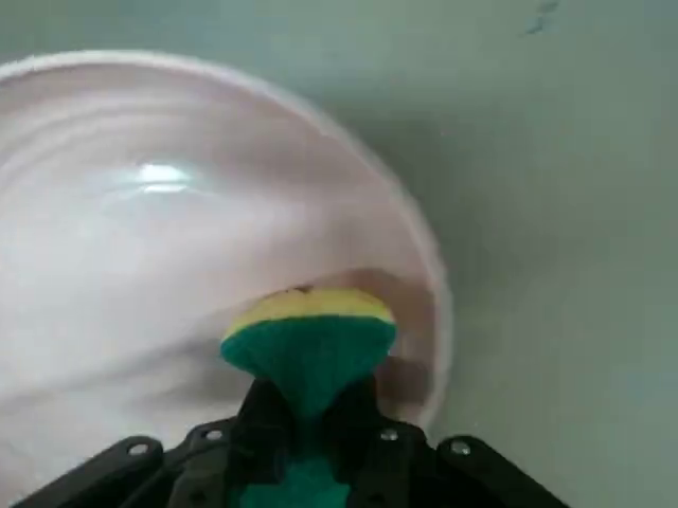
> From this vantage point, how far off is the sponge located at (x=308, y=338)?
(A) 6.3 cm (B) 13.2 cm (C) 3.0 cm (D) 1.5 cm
B
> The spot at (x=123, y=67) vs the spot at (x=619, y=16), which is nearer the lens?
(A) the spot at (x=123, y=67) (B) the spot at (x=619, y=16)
A
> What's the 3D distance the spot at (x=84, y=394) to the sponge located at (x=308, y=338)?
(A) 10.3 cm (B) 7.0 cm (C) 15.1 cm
A
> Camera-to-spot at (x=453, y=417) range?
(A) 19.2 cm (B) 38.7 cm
A
